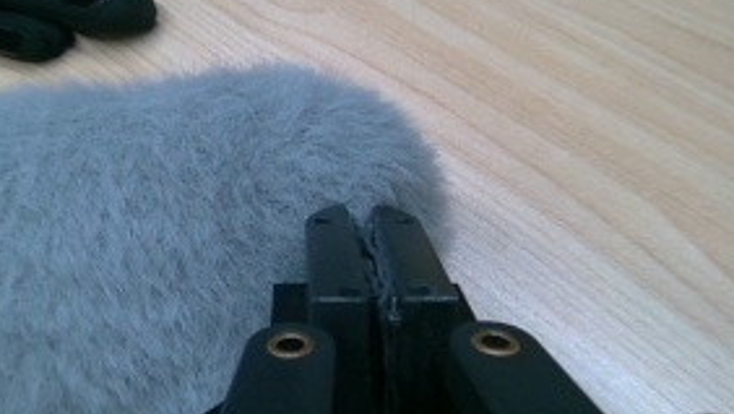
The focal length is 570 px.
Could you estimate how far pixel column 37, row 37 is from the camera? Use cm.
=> 19.2
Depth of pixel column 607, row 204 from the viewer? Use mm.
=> 161
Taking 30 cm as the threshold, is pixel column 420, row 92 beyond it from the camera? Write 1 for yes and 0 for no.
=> 0
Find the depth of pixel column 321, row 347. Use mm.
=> 67
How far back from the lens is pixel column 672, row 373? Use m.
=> 0.137
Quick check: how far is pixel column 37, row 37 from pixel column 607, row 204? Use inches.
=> 7.7
